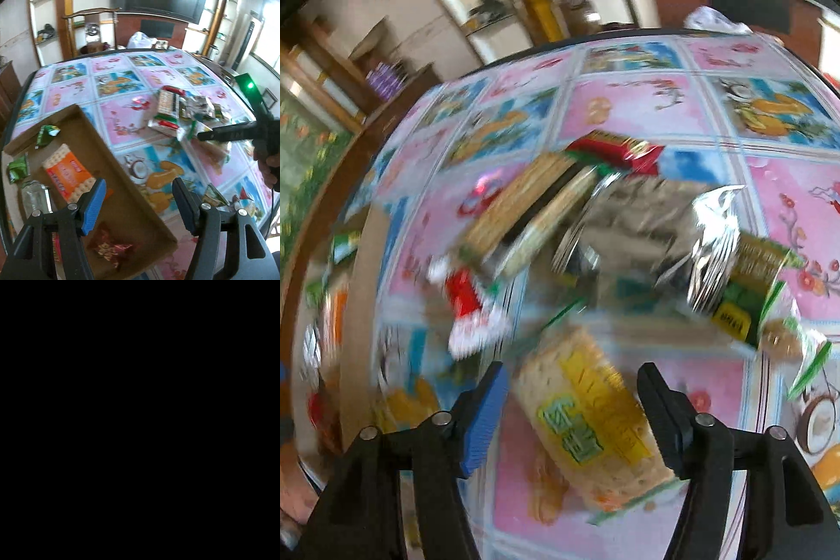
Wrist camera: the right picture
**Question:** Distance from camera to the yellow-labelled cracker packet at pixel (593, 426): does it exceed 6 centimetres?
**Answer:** yes

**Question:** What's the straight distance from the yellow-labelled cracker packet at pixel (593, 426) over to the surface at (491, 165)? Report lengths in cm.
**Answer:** 22.7 centimetres

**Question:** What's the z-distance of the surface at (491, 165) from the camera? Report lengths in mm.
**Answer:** 226 millimetres

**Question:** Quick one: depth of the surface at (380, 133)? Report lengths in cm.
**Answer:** 96.4 centimetres

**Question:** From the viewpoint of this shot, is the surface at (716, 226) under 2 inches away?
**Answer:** no

